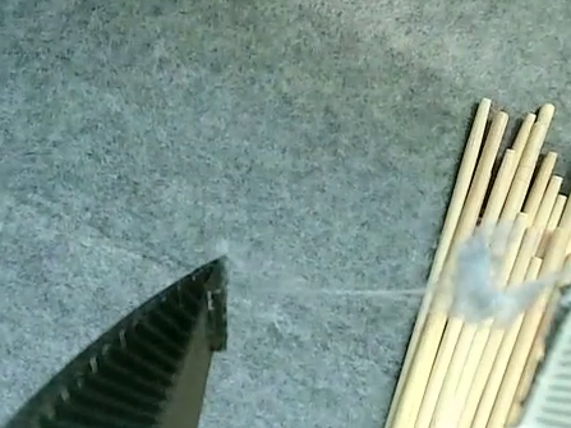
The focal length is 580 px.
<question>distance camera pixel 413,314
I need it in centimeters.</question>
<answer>It's about 24.6 cm away.</answer>
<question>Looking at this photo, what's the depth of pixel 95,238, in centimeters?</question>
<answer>23.8 cm or so.</answer>
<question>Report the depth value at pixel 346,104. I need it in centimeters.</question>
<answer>That's 24.2 cm.</answer>
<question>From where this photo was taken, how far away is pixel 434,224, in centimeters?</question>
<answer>Roughly 24.5 cm from the viewpoint.</answer>
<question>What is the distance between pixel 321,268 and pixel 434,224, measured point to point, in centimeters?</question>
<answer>It's about 5.1 cm.</answer>
